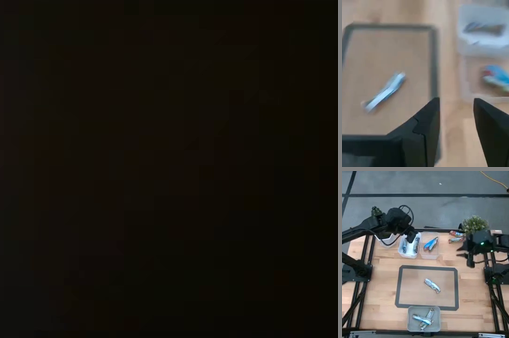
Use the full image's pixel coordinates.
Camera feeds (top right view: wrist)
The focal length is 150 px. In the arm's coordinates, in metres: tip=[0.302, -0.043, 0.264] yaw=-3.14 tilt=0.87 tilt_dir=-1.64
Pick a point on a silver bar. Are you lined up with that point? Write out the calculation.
Silver bar: at (384, 93)
Going straight down, the gripper lands at: (436, 148)
Offset right in the picture ≈ -0.139 m
Offset up in the picture ≈ 0.129 m
Picture right, in the arm's axes = (cos(yaw), sin(yaw)) = (cos(-3.14), sin(-3.14)) = (-1.000, -0.002)
Picture up, in the arm's axes = (-sin(yaw), cos(yaw)) = (0.002, -1.000)
Move = offset right · picture right + offset up · picture up = -0.139 · (-1.000, -0.002) + 0.129 · (0.002, -1.000) = (0.139, -0.129) m
New position = tip + move = (0.302, -0.043) + (0.139, -0.129) = (0.441, -0.172) m
Length of the move = √(0.139² + (-0.129)²) = 0.190 m
Lined up (within 0.02 m)? 0.190 ≥ 0.02, so no
